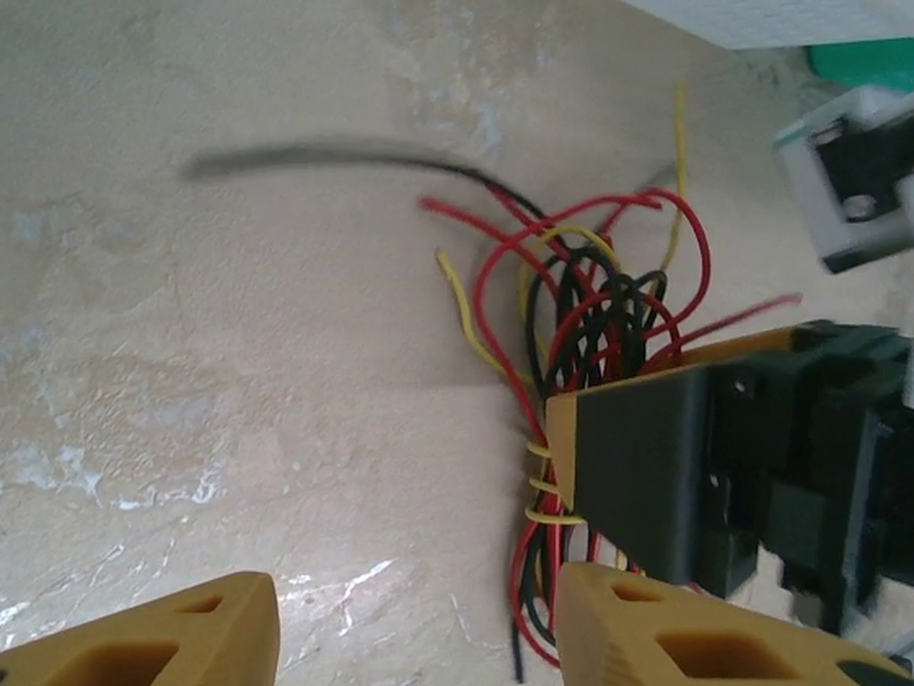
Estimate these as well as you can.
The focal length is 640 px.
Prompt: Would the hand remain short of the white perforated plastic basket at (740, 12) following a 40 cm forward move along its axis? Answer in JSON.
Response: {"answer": false}

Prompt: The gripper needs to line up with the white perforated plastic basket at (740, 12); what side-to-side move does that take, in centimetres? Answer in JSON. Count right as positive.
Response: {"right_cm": 13.5}

